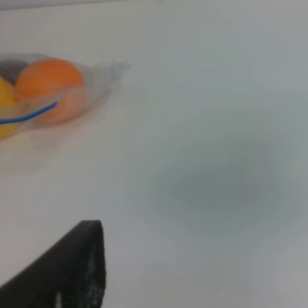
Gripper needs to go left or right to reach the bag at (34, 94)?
left
